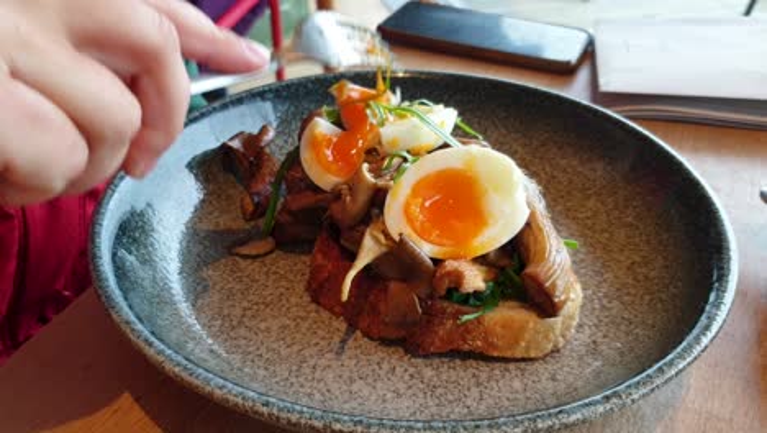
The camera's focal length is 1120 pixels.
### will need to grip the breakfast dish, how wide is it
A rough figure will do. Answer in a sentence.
A gripper closing on the breakfast dish needs an opening of about 9 centimetres.

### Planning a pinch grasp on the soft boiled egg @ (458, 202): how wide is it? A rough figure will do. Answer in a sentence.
The real width of the soft boiled egg @ (458, 202) is roughly 4 centimetres.

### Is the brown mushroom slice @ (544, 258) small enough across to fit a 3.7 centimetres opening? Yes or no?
Yes.

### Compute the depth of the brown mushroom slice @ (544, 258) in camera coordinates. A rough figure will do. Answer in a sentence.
The picture puts the brown mushroom slice @ (544, 258) at a depth of 43 centimetres.

